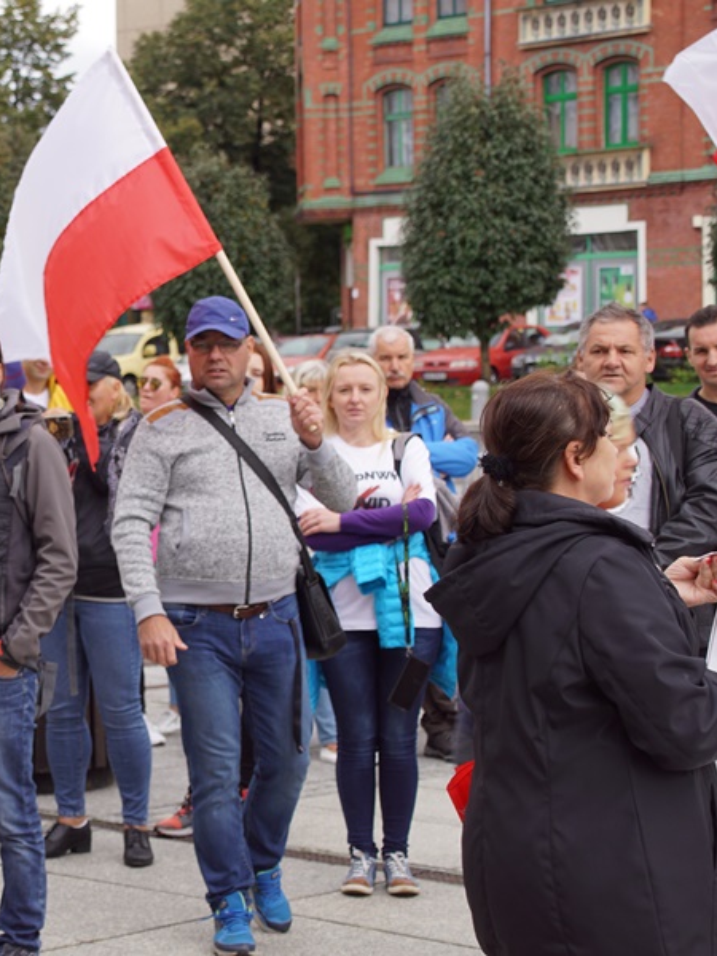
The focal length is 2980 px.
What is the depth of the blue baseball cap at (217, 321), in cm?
829.6
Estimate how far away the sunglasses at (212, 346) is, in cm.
830.0
